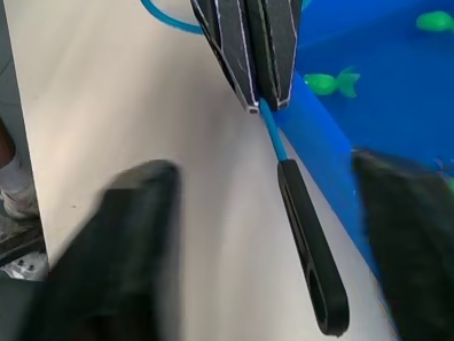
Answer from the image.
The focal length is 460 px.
* **the handle longest visible dimension (cm):** 4.1
* **real distance the handle at pixel <328, 293> to the green fish at pixel <437, 21> (cm):** 29.0
